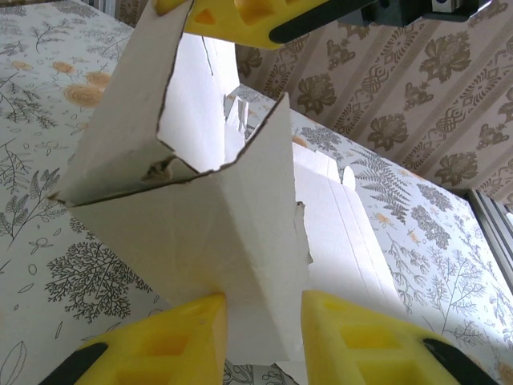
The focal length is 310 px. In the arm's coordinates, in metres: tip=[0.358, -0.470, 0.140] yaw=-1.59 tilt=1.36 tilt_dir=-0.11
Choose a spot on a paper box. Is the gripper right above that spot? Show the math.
Paper box: pixel (200, 233)
Going straight down, the gripper lands at: (265, 307)
Gap right in the image: about -0.026 m
Gap up in the image: about -0.004 m
Image right, in the arm's axes = (cos(yaw), sin(yaw)) = (cos(-1.59), sin(-1.59)) = (-0.019, -1.000)
Image up, in the arm's axes = (-sin(yaw), cos(yaw)) = (1.000, -0.019)
Move = gap right * image right + gap up * image up = -0.026 * (-0.019, -1.000) + (-0.004) * (1.000, -0.019) = (-0.004, 0.026) m
Goal = tip + move = (0.358, -0.470) + (-0.004, 0.026) = (0.354, -0.444) m
Distance to move = sqrt((-0.004)^2 + 0.026^2) = 0.026 m
Lined up (within 0.02 m)? 0.026 >= 0.02, so no
